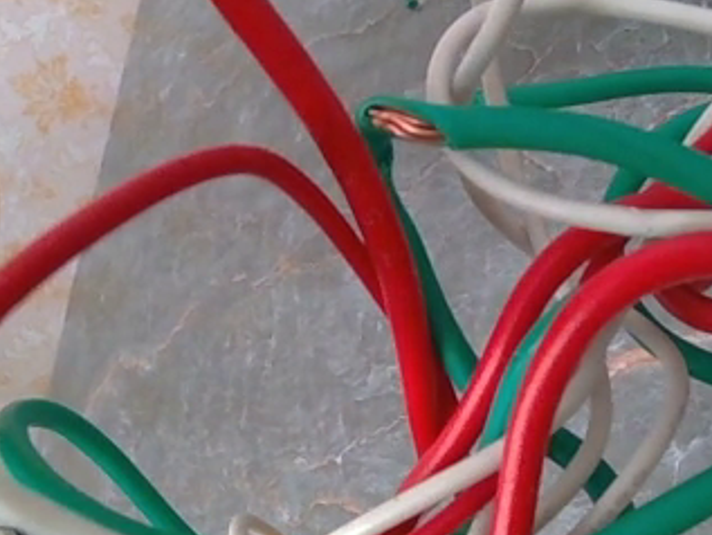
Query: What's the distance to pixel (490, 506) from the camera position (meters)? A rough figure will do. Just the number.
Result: 0.07
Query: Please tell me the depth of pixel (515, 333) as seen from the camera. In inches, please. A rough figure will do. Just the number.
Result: 3
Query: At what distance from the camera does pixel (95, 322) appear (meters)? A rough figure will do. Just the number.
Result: 0.59
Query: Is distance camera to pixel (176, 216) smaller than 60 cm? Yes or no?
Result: yes
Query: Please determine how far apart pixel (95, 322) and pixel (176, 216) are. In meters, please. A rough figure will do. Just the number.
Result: 0.13
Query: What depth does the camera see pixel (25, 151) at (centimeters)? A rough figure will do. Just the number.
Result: 68
